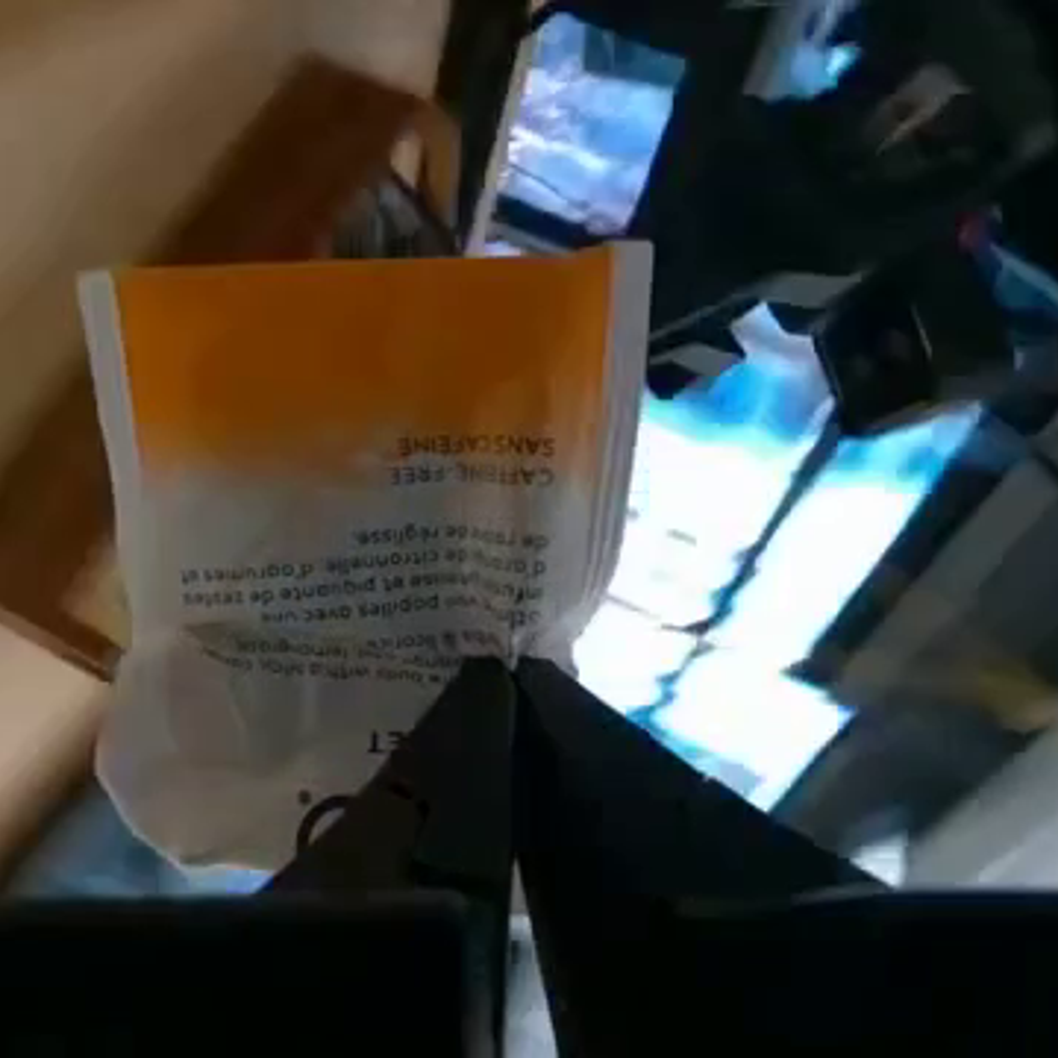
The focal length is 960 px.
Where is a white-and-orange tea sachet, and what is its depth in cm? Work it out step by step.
Pixel: (357, 471)
Endpoints: (118, 568), (617, 552)
Span in the image = √((617 - 118)² + (568 - 552)²) = 499 px
True span ≈ 6.4 cm
Distance from the camera = focal length · true span / span in the image = 960 · 6.4 / 499 = 12.3 cm
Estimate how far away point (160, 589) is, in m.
0.12
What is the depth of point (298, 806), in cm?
12.1
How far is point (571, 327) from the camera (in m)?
0.12
